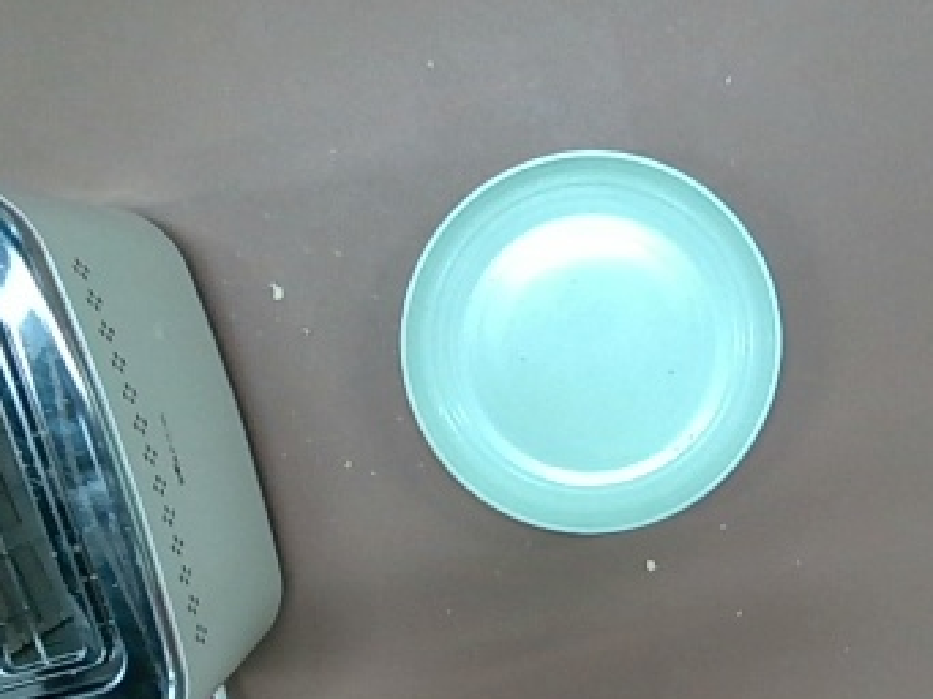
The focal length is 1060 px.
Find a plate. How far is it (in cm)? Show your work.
Pixel: (590, 323)
Edge pixels: (591, 151), (591, 533)
Span in pixels = 533 - 151 = 382 px
Actual span: about 19.9 cm
Distance = focal length * actual span / span in pixels = 1060 * 19.9 / 382 = 55.2 cm
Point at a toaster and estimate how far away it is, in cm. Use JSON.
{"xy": [20, 339], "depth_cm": 39.4}
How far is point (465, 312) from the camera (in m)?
0.560
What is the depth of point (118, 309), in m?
0.445
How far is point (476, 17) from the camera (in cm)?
54.3
